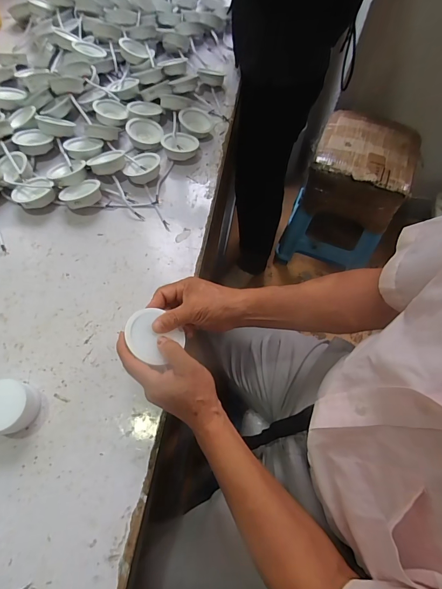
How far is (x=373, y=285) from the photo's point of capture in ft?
1.378

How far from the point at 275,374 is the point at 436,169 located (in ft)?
4.111

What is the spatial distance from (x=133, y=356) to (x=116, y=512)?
190 mm

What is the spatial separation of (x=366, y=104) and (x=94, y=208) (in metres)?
1.058

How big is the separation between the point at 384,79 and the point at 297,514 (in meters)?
1.268

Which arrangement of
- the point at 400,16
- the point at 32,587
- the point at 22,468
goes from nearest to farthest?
the point at 32,587, the point at 22,468, the point at 400,16

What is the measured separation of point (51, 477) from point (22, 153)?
543 mm

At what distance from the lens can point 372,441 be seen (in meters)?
0.305

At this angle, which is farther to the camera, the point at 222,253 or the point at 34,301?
the point at 222,253

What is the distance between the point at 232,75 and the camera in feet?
2.530

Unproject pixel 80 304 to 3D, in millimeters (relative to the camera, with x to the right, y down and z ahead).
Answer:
(-216, 15, 498)

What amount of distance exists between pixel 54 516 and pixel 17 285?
33.0 cm

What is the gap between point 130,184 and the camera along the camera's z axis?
0.602 m

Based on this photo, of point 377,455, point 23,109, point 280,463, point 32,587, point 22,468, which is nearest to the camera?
point 377,455

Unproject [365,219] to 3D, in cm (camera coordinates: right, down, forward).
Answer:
(47.9, -25.0, 107.4)

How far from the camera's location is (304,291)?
16.61 inches

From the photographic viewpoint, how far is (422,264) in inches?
13.67

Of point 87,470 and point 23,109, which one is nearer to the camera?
point 87,470

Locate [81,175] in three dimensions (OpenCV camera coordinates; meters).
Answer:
(-0.253, -0.215, 0.585)

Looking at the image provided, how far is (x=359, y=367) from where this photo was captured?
1.096 feet

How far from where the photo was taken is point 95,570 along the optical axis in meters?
0.354

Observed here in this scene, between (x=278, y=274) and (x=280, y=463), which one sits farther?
(x=278, y=274)

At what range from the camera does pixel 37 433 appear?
16.30 inches
